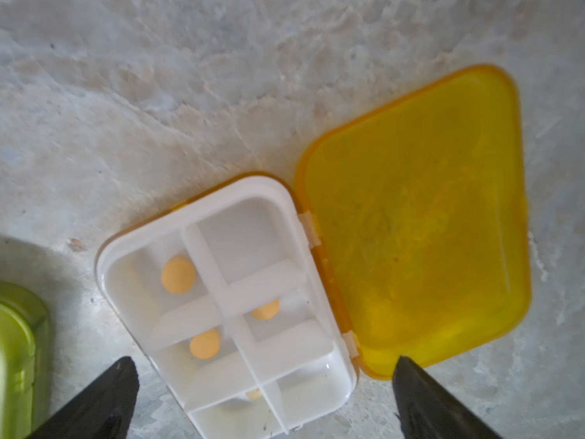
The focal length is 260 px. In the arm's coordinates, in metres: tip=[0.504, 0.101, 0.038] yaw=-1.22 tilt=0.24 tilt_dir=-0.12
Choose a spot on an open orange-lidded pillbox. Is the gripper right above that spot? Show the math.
Open orange-lidded pillbox: pixel (220, 307)
Going straight down, the gripper lands at: (256, 335)
Error right in the picture ≈ -0.015 m
Error up in the picture ≈ 0.013 m
Picture right, in the arm's axes = (cos(yaw), sin(yaw)) = (cos(-1.22), sin(-1.22)) = (0.344, -0.939)
Picture up, in the arm's axes = (-sin(yaw), cos(yaw)) = (0.939, 0.344)
Move = error right × picture right + error up × picture up = -0.015 × (0.344, -0.939) + 0.013 × (0.939, 0.344) = (0.007, 0.019) m
New position = tip + move = (0.504, 0.101) + (0.007, 0.019) = (0.511, 0.120) m
Length of the move = √(0.007² + 0.019²) = 0.02025 m
Lined up (within 0.02 m)? 0.02025 ≥ 0.02, so no
